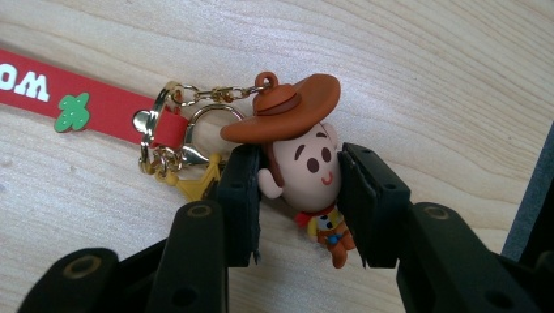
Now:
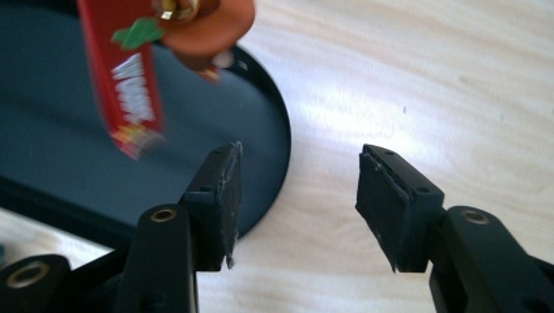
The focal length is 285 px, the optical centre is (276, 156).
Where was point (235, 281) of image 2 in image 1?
out of view
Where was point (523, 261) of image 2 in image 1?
on the gripper
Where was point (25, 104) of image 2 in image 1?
out of view
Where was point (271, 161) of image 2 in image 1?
out of view
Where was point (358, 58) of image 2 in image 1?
out of view
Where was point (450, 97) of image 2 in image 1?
out of view
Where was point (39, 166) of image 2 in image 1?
out of view
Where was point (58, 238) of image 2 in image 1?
out of view
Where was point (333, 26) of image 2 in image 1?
out of view
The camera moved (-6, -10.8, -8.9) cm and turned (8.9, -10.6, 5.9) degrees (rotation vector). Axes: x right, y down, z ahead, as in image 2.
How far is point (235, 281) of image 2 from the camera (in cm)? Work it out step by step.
Same point in image 1: out of view, so can't triangulate
Depth by eye ≈ 20.2 cm
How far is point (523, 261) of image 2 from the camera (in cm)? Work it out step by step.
Same point in image 1: it moves with the camera, so can't triangulate
Depth by eye ≈ 5.5 cm
